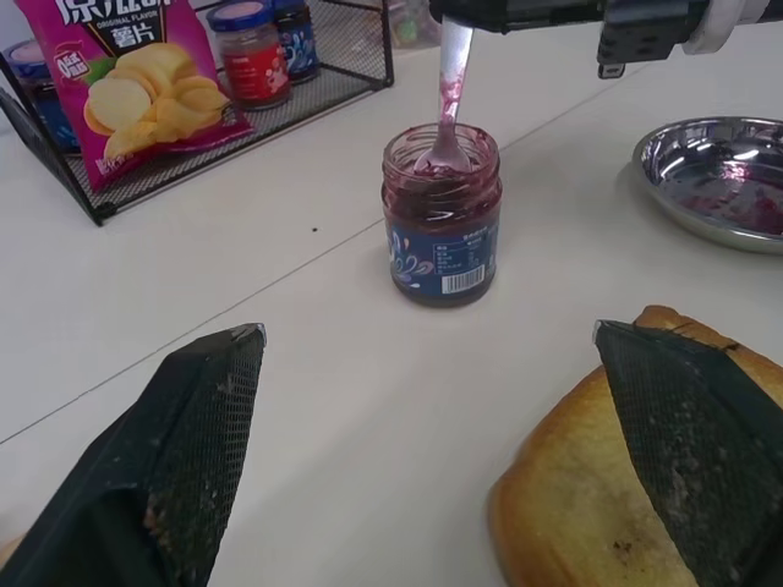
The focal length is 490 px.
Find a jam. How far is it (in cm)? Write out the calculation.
Location: (441, 208)
Opposite edges: (384, 215), (498, 215)
Size in pixels = 498 - 384 = 114 px
True size ~ 5.4 cm
Distance = focal length * true size / size in pixels = 490 * 5.4 / 114 = 23.2 cm
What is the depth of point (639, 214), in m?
0.302
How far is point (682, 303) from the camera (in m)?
0.247
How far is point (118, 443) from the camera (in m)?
0.061
